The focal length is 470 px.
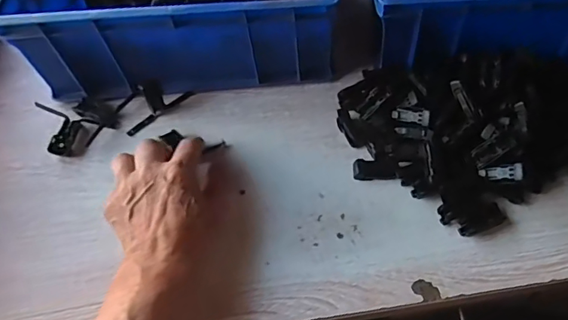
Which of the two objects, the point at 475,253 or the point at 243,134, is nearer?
the point at 475,253

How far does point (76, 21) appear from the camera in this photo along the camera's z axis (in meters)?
0.487

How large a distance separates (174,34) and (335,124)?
0.647ft

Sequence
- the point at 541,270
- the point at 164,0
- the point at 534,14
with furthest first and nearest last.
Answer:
the point at 164,0, the point at 534,14, the point at 541,270

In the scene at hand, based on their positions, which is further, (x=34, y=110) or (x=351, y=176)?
(x=34, y=110)

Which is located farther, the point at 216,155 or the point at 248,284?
the point at 216,155

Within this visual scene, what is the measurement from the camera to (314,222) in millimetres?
480

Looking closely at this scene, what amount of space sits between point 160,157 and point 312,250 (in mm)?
176

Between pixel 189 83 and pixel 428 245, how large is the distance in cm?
33.2

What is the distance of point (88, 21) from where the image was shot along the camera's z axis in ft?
1.592

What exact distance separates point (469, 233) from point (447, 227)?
23 millimetres

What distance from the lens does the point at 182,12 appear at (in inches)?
18.74

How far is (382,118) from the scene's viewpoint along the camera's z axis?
0.517 m

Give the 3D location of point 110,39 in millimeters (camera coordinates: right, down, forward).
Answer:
(-174, -126, 510)

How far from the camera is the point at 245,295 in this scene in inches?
17.60

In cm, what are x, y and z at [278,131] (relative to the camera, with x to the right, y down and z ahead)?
(-0.3, -3.3, 54.1)

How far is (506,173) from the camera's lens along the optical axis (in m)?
0.442

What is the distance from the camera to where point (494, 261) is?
0.436 m

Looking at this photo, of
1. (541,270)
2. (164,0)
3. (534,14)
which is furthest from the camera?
(164,0)

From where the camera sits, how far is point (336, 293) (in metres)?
0.441

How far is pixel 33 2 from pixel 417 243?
0.481 m

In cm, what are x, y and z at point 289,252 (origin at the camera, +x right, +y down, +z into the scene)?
(0.8, 9.0, 46.7)

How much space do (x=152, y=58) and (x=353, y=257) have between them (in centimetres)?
30.8
